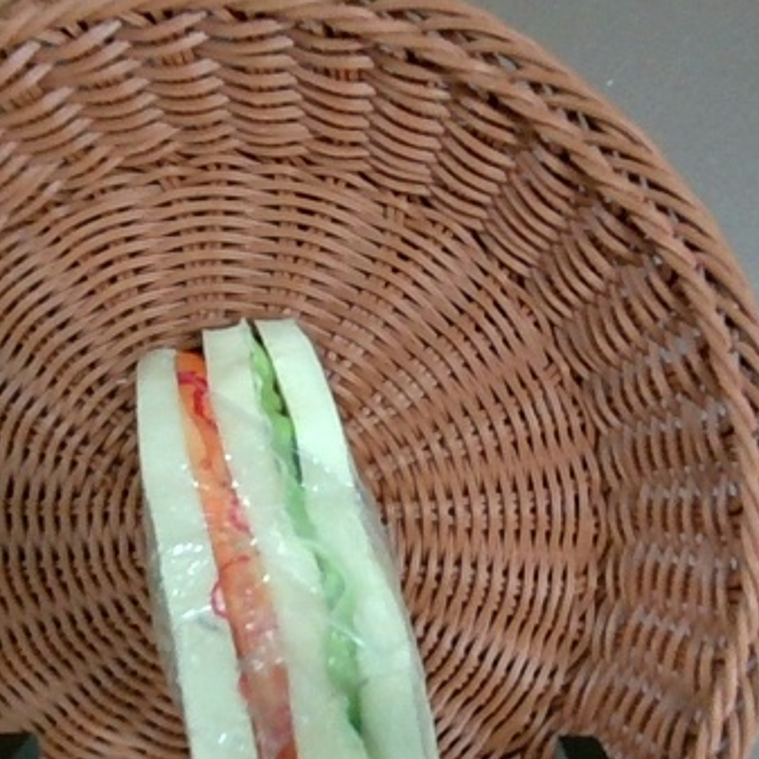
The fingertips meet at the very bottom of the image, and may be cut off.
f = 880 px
Q: Is the woven basket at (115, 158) right of the gripper or left of it?
A: left
Q: what correction lines the end effector up with the sandwich? horizontal and vertical
[cm]
A: 0.5 cm left and 1.7 cm up
Q: Tell me the up/down offset of the woven basket relative to the end effector's line of sight in the wrist image. [cm]
A: 12.6 cm up
Q: What distance is the woven basket from the camera at (cm)?
A: 24.6 cm
